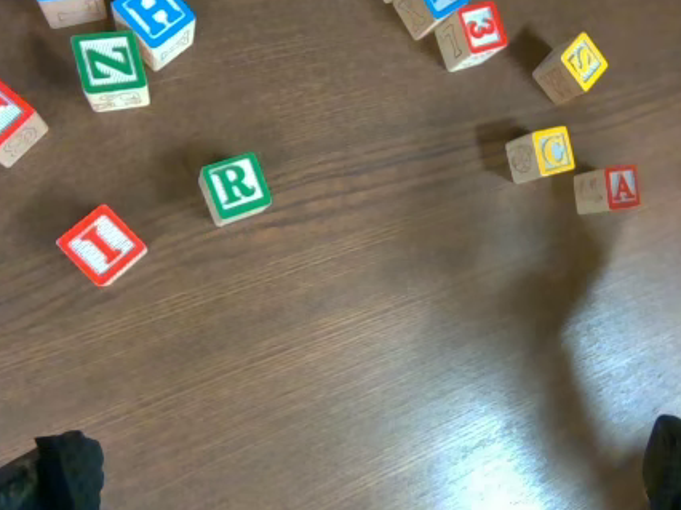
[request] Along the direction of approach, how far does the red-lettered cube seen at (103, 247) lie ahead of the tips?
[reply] 165 mm
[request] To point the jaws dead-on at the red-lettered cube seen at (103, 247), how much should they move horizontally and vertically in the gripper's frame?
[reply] Left by 126 mm / down by 29 mm
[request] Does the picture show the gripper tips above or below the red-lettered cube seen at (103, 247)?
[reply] Below
